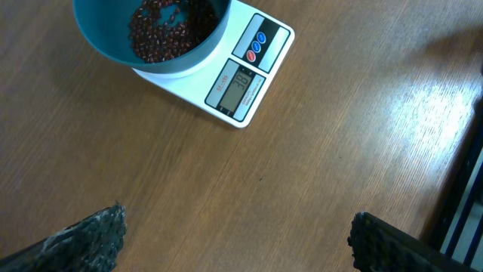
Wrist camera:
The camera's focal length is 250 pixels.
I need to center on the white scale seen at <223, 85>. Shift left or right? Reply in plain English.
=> In the photo, the white scale seen at <223, 85> is found to the left of the gripper.
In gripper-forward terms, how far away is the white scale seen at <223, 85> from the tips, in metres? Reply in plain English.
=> The white scale seen at <223, 85> lies ahead of the gripper tips, along the gripper axis, by 0.241 m.
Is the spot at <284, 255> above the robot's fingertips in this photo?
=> No.
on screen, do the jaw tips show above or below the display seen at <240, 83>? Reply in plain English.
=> The jaw tips appear below the display seen at <240, 83> in the shot.
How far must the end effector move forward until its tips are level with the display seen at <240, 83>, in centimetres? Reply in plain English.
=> The remaining forward travel before the fingers are even with the display seen at <240, 83> is 24.4 cm.
